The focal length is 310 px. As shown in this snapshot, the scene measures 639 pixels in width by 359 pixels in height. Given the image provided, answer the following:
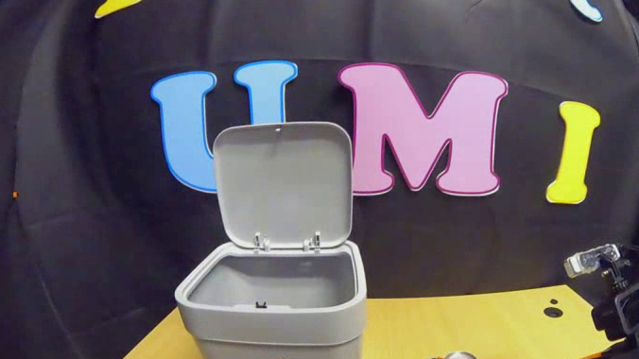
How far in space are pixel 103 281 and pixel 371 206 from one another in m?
0.82

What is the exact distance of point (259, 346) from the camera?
0.26 meters

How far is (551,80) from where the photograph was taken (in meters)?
0.51

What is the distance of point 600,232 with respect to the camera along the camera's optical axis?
57.2 cm

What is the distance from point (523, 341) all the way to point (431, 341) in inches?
8.62

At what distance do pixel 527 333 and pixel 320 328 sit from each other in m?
0.57

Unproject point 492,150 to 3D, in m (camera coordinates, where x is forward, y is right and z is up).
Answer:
(0.566, 0.363, 0.082)

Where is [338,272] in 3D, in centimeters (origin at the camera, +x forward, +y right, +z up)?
(43.8, 2.8, -16.0)

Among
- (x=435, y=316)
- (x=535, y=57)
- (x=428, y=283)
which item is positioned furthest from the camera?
(x=428, y=283)

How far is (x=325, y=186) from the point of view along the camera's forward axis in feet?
1.38

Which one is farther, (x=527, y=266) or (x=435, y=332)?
(x=527, y=266)

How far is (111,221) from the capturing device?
0.70 meters

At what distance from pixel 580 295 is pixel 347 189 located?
0.90 m

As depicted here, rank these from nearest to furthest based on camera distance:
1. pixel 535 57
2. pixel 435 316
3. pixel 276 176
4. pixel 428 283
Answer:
pixel 276 176, pixel 535 57, pixel 435 316, pixel 428 283

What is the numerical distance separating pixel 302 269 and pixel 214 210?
313mm

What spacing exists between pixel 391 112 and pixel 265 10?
0.38 m

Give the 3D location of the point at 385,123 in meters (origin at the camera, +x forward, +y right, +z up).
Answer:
(0.581, 0.127, 0.129)

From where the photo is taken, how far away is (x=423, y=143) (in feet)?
1.91

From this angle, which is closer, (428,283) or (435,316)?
(435,316)

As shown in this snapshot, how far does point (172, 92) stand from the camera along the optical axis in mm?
595

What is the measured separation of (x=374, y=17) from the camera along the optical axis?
535 mm

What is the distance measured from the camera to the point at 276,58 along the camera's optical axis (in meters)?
0.57

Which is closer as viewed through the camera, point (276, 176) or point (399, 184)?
point (276, 176)
